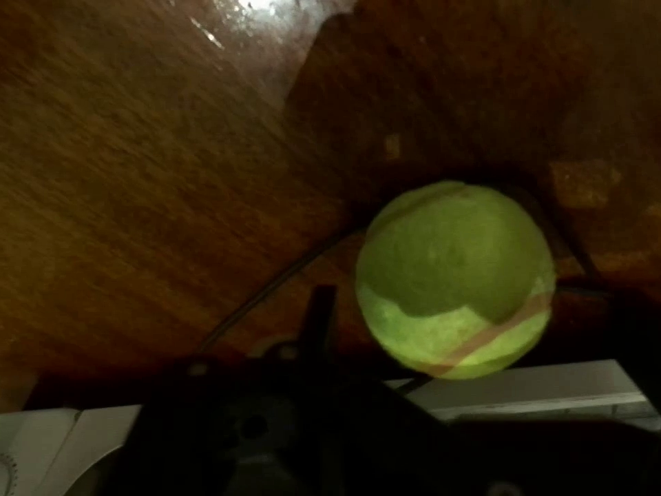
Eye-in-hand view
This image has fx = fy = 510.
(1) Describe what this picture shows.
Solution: A yellow-green ball rests on a brown, shiny surface beside a dark cable, with dark gripper parts and a pale object along the bottom edge.
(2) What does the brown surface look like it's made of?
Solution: It looks like polished wood.
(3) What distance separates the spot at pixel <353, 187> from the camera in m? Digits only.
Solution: 0.182
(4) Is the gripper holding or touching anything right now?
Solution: The gripper doesn't appear to be holding anything.
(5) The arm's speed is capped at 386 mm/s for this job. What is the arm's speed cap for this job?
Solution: The speed cap is 386 mm/s.
